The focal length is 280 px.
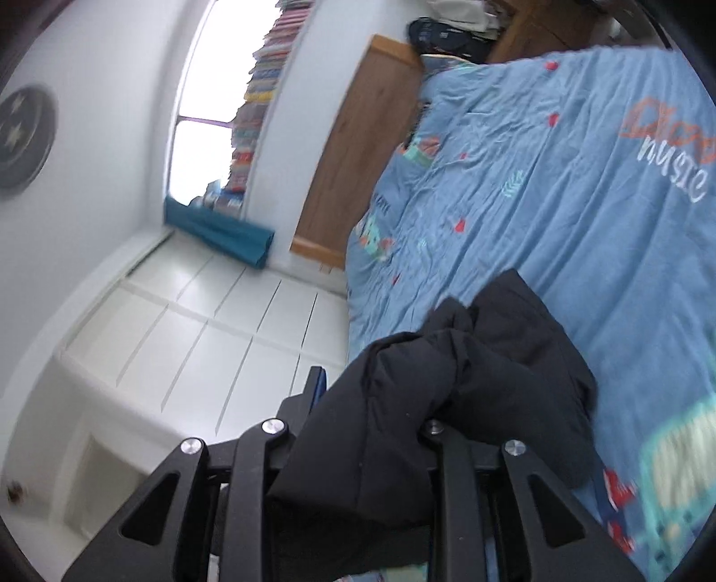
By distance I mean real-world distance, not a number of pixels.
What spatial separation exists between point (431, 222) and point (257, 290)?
138.1 centimetres

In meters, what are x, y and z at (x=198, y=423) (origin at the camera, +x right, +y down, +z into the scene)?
(-0.709, 0.554, 1.014)

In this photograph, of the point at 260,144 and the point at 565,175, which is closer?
the point at 565,175

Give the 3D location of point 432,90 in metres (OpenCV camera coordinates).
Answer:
(0.368, -0.991, 0.981)

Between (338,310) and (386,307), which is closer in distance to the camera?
(386,307)

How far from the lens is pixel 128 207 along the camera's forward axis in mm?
1473

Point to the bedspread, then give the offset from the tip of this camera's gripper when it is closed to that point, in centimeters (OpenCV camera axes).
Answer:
(560, 215), offset (31.8, -17.0, 19.7)

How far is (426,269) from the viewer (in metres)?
0.795

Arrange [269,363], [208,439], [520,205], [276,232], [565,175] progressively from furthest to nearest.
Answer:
[276,232] > [269,363] > [208,439] > [520,205] > [565,175]

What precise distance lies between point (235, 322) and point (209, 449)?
1649 millimetres

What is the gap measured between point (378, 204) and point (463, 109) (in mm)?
692

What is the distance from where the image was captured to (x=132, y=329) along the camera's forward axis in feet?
3.865

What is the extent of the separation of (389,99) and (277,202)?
3.256ft

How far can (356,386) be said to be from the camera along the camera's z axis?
0.087m

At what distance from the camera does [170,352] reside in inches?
47.54

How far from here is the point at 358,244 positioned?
1.558 meters

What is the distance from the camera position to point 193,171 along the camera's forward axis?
67.27 inches

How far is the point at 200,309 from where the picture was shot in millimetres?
1512
